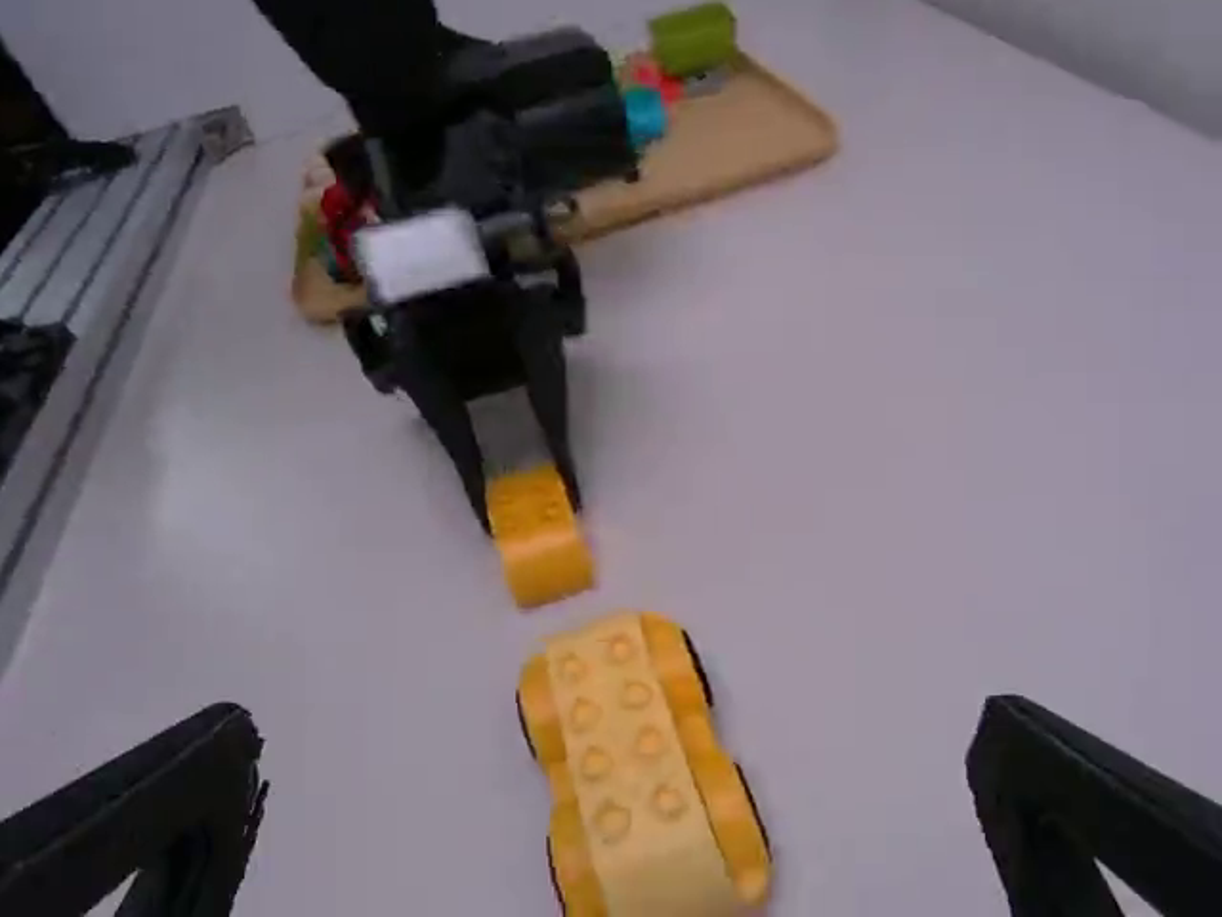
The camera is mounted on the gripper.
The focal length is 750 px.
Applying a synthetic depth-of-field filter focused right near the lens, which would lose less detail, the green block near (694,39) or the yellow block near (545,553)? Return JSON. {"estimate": "the yellow block"}
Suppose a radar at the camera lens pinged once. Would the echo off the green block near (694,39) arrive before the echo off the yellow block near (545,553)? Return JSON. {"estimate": "no"}
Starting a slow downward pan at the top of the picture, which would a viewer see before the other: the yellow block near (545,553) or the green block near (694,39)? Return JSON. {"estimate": "the green block"}
